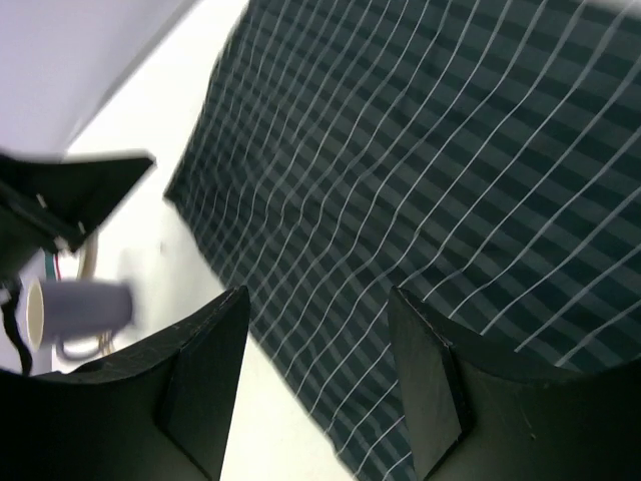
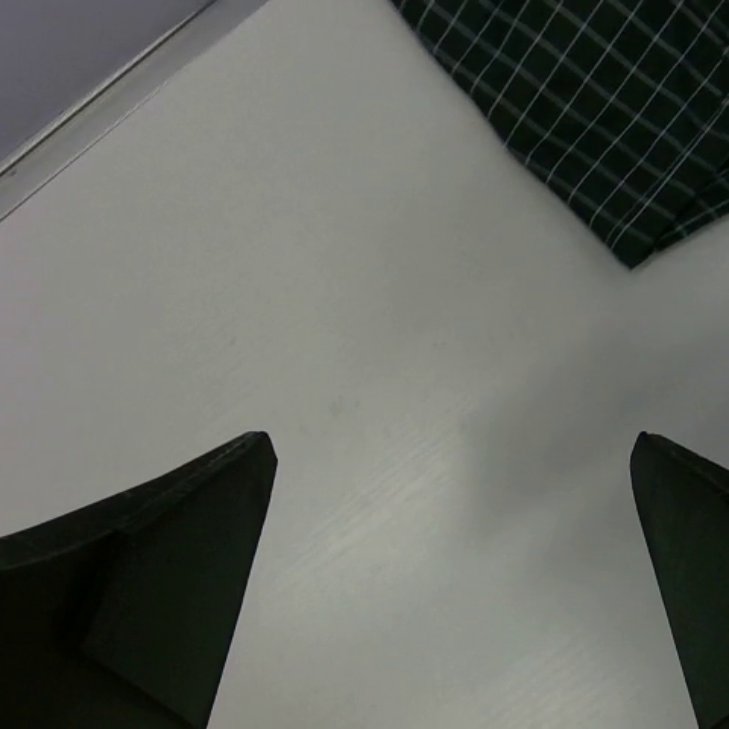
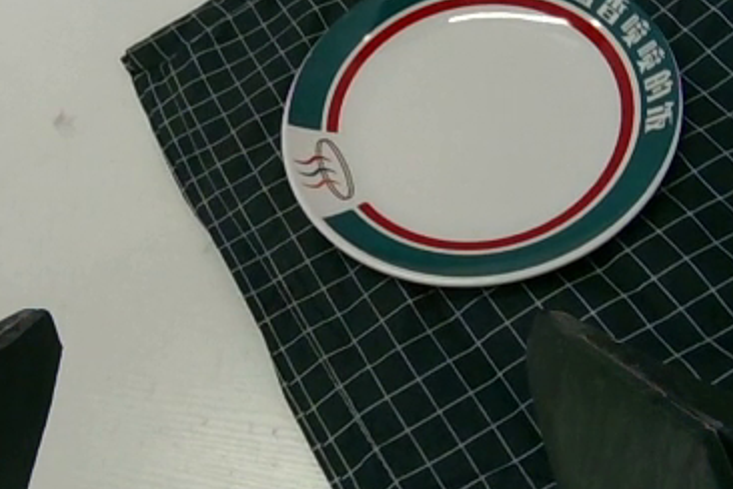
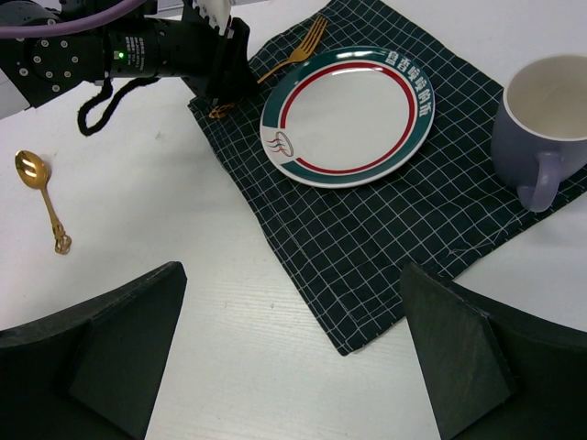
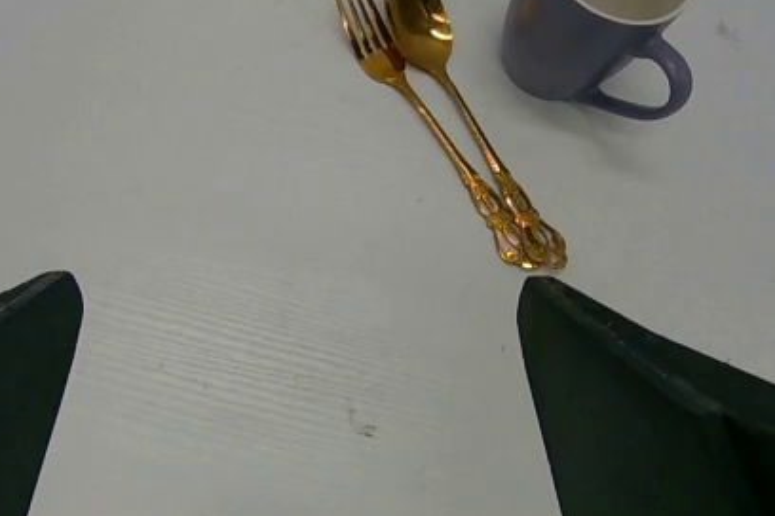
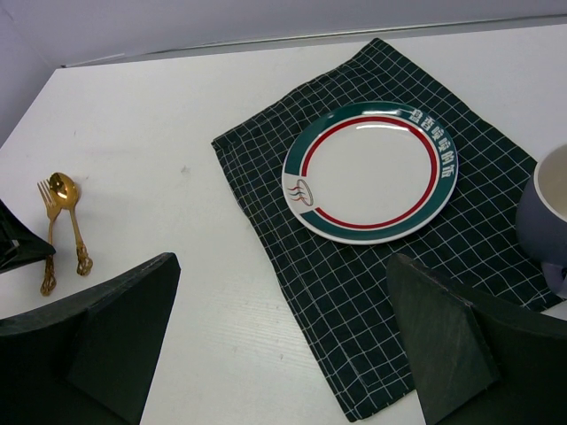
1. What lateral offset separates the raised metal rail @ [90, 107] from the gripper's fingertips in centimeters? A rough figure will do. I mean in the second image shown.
The sideways correction needed to align the end effector with the raised metal rail @ [90, 107] is 24 centimeters to the left.
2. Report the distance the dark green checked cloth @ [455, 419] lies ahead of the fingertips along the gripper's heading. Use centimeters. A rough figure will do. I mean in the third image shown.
The approach depth from the fingertips to the dark green checked cloth @ [455, 419] is about 8 centimeters.
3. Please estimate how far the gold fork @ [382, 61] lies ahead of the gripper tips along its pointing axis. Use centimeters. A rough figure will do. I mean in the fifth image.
Along where the gripper points, the separation between its tips and the gold fork @ [382, 61] is 27 centimeters.
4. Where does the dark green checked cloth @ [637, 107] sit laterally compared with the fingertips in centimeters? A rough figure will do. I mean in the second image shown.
Lining my fingers up with the dark green checked cloth @ [637, 107] takes a sideways move of 10 centimeters to the right.
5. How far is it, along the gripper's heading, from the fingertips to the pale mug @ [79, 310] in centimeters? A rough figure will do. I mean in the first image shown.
Counting only the direction the gripper points, the pale mug @ [79, 310] is ahead of the jaw tips by 16 centimeters.
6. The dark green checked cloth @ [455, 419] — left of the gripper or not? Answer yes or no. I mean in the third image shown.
no
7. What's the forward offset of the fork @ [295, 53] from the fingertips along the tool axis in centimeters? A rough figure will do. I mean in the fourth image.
The fingertips would draw even with the fork @ [295, 53] after a forward move of 41 centimeters.
